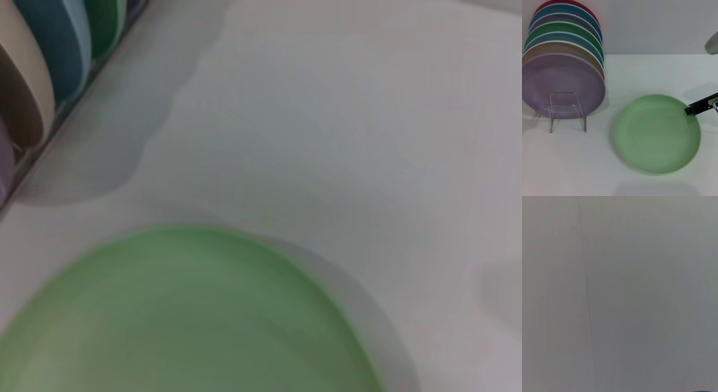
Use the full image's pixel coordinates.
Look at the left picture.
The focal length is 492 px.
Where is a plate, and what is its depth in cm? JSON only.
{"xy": [187, 318], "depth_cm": 27.4}
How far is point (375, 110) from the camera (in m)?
0.319
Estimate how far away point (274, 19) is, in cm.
35.7
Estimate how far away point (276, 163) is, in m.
0.315
